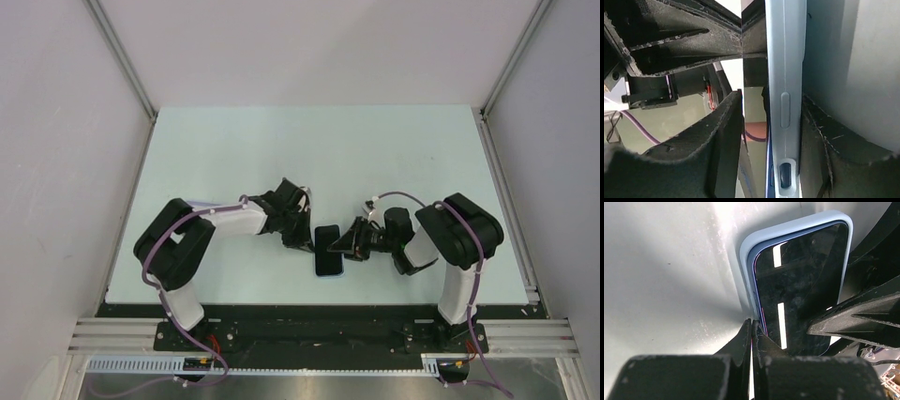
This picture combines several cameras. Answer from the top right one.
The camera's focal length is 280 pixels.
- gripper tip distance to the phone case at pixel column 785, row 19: 2.4 inches
